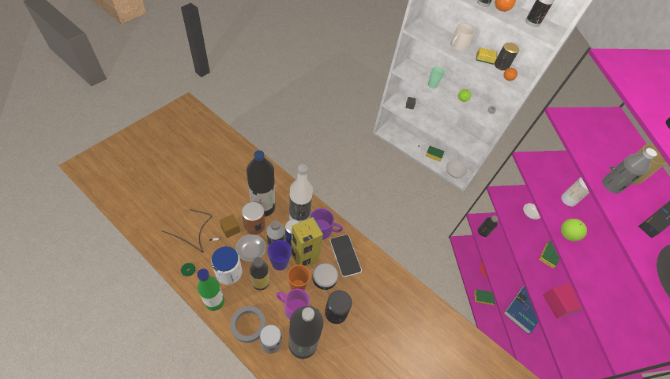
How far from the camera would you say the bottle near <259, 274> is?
4.0 feet
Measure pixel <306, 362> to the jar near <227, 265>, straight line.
1.2 feet
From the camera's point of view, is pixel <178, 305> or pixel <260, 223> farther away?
pixel <178, 305>
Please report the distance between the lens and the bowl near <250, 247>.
4.6 feet
